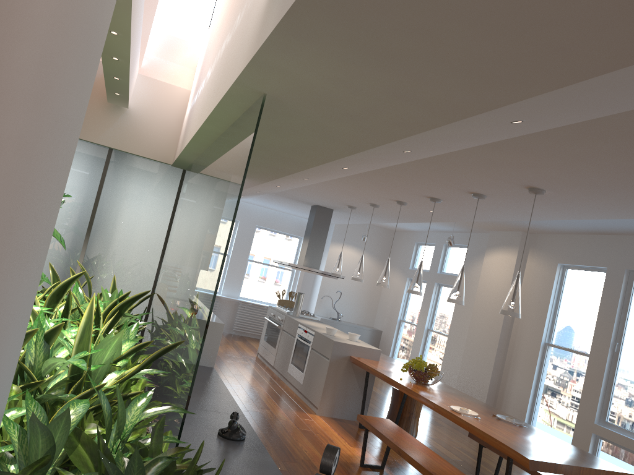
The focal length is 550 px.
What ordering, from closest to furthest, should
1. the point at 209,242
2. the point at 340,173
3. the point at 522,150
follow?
the point at 209,242, the point at 522,150, the point at 340,173

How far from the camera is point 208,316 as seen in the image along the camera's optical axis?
249 cm

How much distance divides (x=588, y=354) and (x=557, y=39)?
5.58 m

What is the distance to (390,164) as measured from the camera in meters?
4.44

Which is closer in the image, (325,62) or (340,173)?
(325,62)

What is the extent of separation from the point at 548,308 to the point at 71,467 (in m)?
5.99

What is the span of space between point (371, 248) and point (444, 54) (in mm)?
9298

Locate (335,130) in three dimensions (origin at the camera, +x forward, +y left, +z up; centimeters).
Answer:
(291, -10, 57)

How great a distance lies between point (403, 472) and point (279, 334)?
345cm

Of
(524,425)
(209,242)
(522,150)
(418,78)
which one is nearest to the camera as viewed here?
(418,78)

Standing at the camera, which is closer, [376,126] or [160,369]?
[376,126]

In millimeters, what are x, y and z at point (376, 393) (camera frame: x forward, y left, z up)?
(8078, -879, -2300)

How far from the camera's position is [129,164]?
5749 millimetres

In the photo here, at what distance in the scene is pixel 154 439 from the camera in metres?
2.17

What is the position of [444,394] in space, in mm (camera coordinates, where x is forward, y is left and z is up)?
(5048, -1170, -1443)

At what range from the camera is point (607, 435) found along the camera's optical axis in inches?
222

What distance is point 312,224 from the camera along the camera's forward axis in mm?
8309

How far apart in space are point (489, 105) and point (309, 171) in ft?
8.01

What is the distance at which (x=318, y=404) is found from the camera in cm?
605

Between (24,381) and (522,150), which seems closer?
(24,381)

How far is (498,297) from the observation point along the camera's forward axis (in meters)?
7.53

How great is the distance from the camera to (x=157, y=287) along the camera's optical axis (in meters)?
5.46

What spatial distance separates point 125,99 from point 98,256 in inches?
64.2
